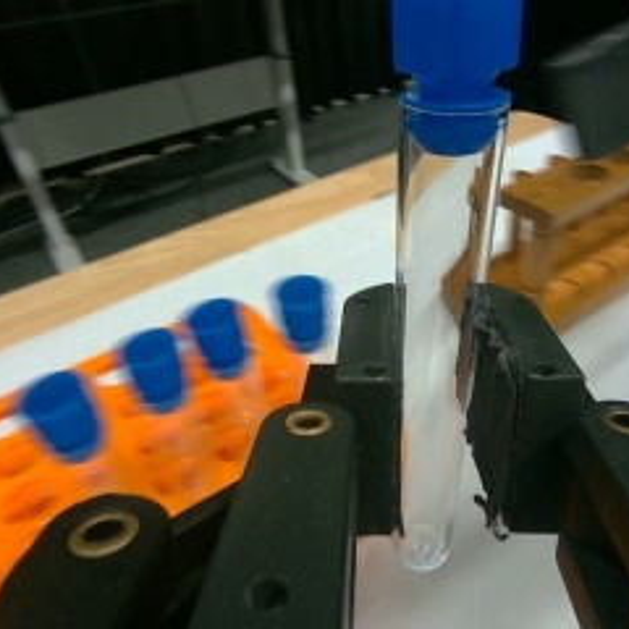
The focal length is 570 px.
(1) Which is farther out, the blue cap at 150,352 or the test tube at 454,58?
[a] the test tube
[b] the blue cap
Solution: b
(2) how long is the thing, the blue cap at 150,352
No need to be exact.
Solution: 0.02 meters.
